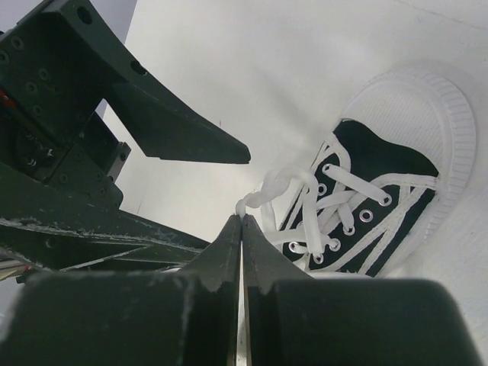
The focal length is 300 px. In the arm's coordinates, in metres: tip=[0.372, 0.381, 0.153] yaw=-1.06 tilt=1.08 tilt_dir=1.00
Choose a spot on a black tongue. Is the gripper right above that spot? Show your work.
Black tongue: at (375, 156)
Where the gripper would land: (304, 214)
Error right in the image ≈ 0.034 m
Error up in the image ≈ 0.038 m
Image right, in the arm's axes = (cos(yaw), sin(yaw)) = (cos(-1.06), sin(-1.06)) = (0.489, -0.872)
Image up, in the arm's axes = (-sin(yaw), cos(yaw)) = (0.872, 0.489)
Move = error right × image right + error up × image up = 0.034 × (0.489, -0.872) + 0.038 × (0.872, 0.489) = (0.050, -0.011) m
New position = tip + move = (0.372, 0.381) + (0.050, -0.011) = (0.422, 0.370) m
Length of the move = √(0.050² + (-0.011)²) = 0.051 m
Lined up (within 0.02 m)? 0.051 ≥ 0.02, so no
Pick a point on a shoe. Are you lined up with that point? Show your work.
Shoe: at (386, 177)
Where the gripper would land: (304, 214)
Error right in the image ≈ 0.041 m
Error up in the image ≈ 0.024 m
Image right, in the arm's axes = (cos(yaw), sin(yaw)) = (cos(-1.06), sin(-1.06)) = (0.489, -0.872)
Image up, in the arm's axes = (-sin(yaw), cos(yaw)) = (0.872, 0.489)
Move = error right × image right + error up × image up = 0.041 × (0.489, -0.872) + 0.024 × (0.872, 0.489) = (0.041, -0.024) m
New position = tip + move = (0.372, 0.381) + (0.041, -0.024) = (0.413, 0.357) m
Length of the move = √(0.041² + (-0.024)²) = 0.048 m
Lined up (within 0.02 m)? 0.048 ≥ 0.02, so no
